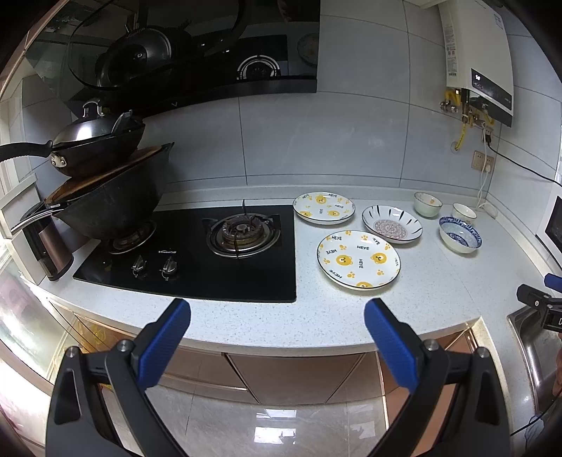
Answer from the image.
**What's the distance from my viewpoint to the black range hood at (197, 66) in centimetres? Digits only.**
42

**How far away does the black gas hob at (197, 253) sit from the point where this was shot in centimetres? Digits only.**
50

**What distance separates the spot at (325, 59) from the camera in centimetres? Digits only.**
46

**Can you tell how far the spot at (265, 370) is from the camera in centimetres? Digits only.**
40

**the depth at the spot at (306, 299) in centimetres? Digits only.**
39

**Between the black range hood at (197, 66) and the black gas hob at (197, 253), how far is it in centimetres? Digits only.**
51

